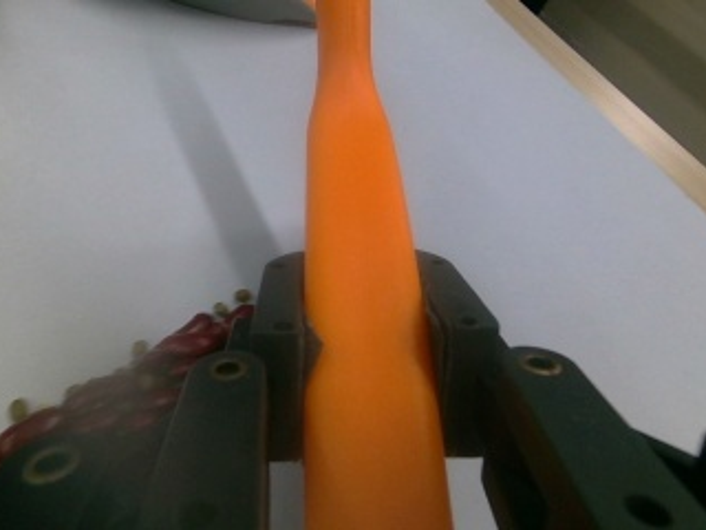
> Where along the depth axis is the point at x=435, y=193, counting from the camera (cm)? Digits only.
22.3
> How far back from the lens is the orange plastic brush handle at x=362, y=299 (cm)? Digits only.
8.4
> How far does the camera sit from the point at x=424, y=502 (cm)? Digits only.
6.7
